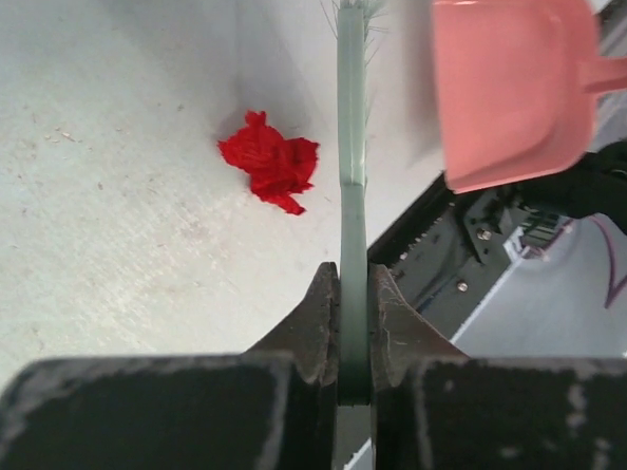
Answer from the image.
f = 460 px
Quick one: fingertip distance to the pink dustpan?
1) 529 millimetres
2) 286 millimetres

2

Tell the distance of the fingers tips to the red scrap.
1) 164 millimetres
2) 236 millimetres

1

